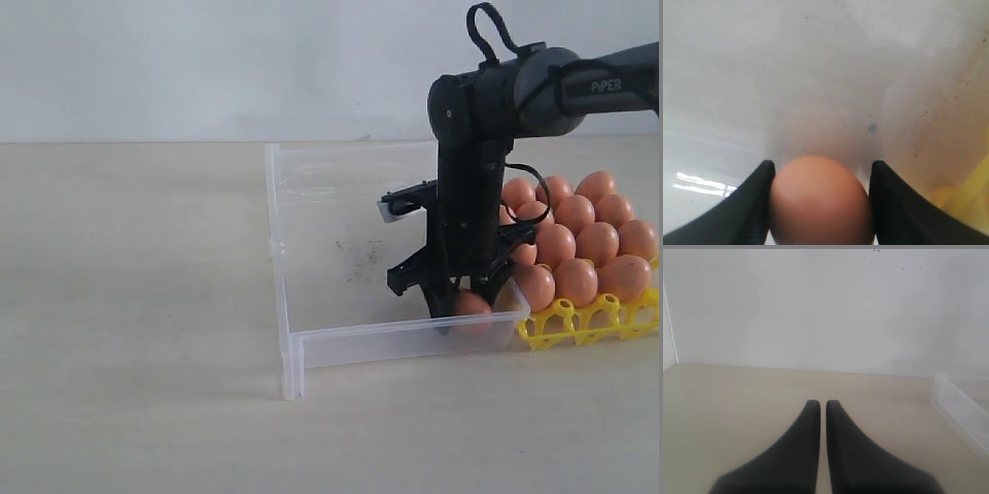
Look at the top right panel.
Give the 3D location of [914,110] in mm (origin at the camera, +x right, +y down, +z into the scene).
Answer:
(38, -1, 107)

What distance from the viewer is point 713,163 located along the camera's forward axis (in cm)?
12.4

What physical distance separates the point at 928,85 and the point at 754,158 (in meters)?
0.085

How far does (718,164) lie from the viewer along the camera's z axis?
0.406 feet

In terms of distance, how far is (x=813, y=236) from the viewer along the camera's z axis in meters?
0.087

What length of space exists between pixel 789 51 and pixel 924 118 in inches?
2.52

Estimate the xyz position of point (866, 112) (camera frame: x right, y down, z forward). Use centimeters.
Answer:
(1.8, 0.0, 10.8)

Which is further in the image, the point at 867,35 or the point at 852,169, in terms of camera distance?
the point at 852,169

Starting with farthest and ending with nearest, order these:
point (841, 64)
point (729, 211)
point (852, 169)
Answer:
point (852, 169)
point (841, 64)
point (729, 211)

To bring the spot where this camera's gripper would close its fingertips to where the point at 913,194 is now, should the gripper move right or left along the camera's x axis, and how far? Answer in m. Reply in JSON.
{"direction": "right", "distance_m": 0.031}

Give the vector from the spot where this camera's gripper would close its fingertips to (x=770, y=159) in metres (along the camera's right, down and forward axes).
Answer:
(-0.026, -0.009, 0.002)

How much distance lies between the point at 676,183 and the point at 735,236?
0.272ft

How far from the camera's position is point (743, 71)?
10.0cm

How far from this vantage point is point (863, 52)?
0.093m

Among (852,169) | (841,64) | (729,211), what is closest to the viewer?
(729,211)

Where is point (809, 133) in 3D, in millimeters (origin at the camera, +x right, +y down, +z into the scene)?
(-7, 10, 115)

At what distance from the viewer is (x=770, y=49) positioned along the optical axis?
94 millimetres

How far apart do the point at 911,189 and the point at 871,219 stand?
0.022 m

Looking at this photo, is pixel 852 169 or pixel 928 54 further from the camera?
pixel 852 169

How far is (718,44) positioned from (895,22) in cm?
6.5

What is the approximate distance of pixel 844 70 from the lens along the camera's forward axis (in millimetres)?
98

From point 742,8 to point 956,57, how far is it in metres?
0.080

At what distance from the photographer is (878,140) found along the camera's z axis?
0.380 ft

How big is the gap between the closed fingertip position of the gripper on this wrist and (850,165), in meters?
0.014

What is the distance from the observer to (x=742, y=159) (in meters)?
0.122
